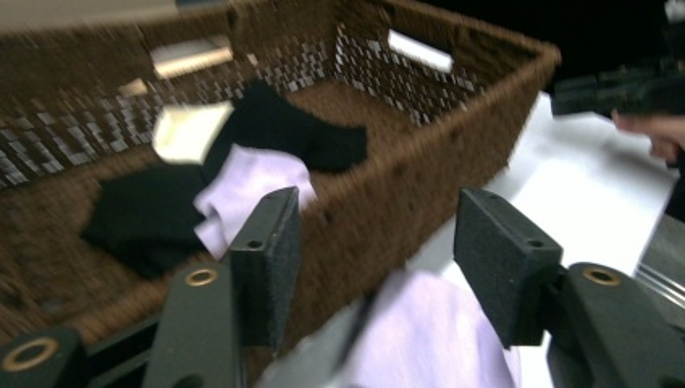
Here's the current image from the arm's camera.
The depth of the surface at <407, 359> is 19 centimeters.
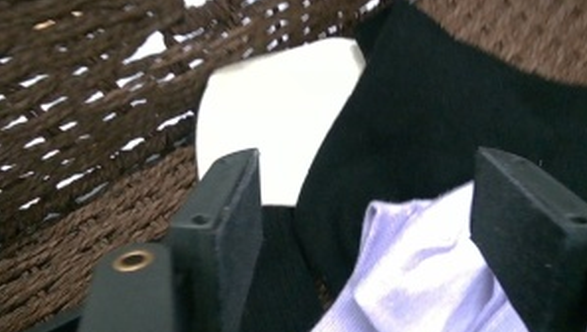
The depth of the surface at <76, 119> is 17 centimeters.
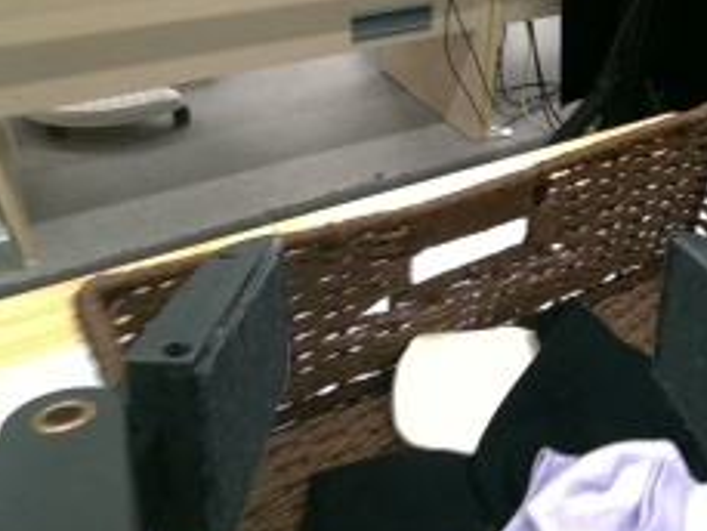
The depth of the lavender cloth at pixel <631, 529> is 27 centimeters.
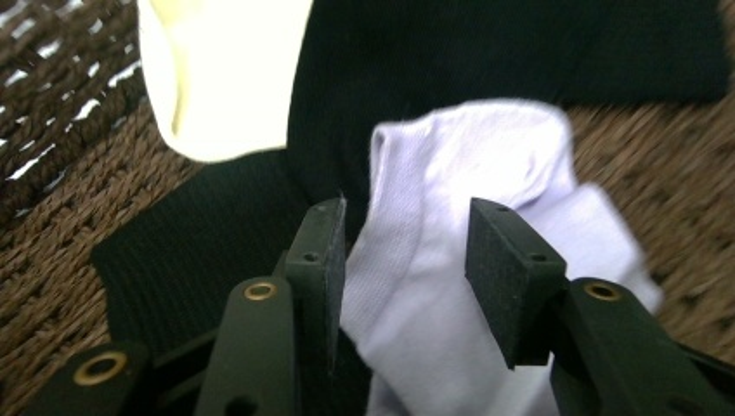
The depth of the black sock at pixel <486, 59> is 12 centimeters.
